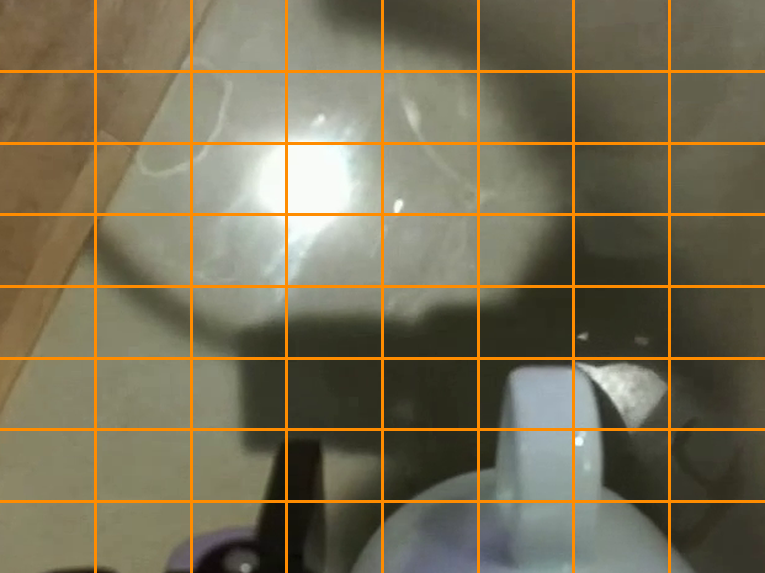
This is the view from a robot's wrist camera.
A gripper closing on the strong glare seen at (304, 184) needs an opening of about 2.0 cm.
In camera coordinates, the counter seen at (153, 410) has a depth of 19.7 cm.
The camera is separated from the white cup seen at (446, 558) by 15.7 cm.
